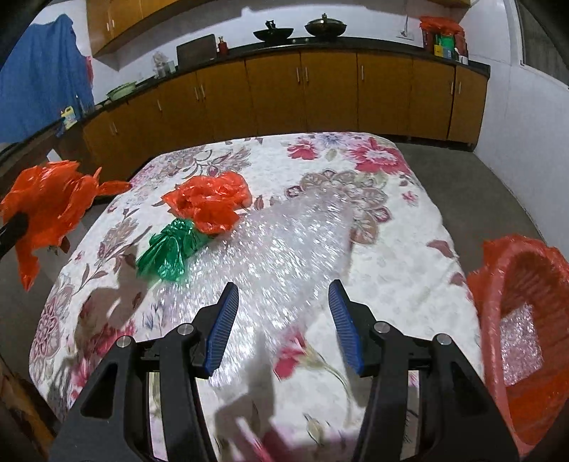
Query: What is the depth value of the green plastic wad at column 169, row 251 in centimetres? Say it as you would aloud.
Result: twenty centimetres
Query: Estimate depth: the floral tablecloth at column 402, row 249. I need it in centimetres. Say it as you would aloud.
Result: eighteen centimetres
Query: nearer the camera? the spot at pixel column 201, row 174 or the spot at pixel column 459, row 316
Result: the spot at pixel column 459, row 316
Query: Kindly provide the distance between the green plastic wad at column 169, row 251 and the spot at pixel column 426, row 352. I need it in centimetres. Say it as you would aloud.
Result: twenty-two centimetres
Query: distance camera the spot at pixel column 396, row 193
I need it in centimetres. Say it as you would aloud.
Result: twenty-four centimetres
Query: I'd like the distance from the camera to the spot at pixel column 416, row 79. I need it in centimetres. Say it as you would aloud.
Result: one hundred five centimetres
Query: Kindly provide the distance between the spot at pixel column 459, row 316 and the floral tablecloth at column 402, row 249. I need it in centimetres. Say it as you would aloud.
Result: eight centimetres
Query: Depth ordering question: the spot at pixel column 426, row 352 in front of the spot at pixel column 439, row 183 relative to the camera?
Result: yes
